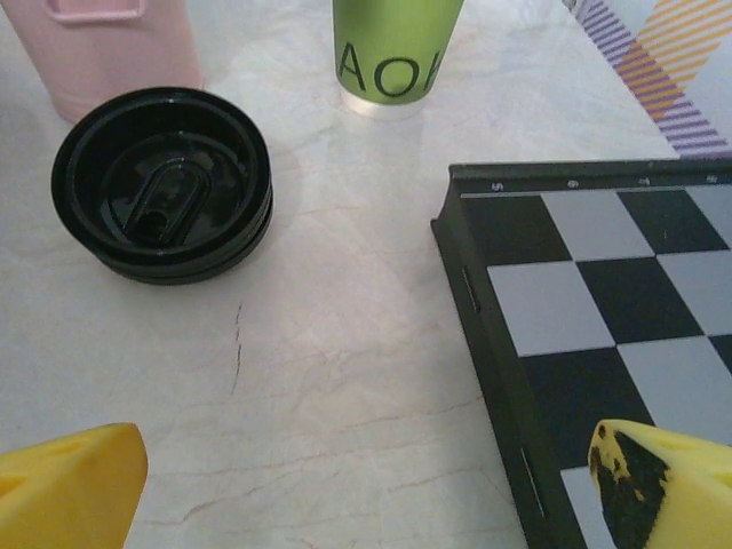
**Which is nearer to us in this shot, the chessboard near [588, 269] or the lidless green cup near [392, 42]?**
the chessboard

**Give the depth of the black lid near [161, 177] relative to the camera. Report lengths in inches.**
8.3in

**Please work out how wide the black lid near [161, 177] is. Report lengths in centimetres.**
9.0cm

